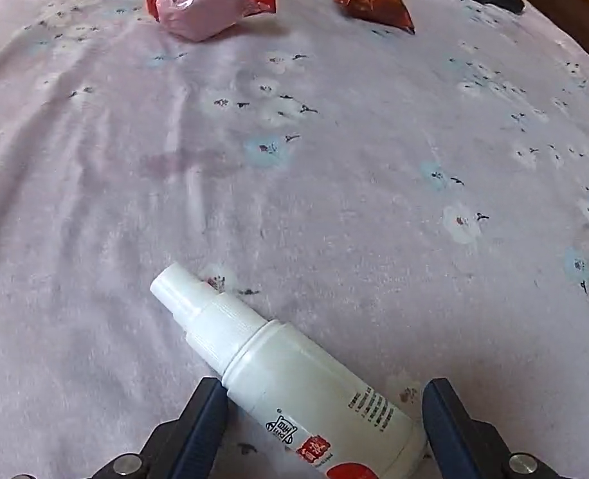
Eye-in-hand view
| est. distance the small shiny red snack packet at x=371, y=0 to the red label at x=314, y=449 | 31 cm |
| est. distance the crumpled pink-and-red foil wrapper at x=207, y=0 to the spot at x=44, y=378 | 21 cm |
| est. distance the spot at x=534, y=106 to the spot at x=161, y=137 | 29 cm |
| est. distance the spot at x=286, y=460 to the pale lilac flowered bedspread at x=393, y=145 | 16 cm |
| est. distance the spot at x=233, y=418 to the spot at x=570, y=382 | 16 cm |
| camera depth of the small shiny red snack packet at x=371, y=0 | 27 cm |
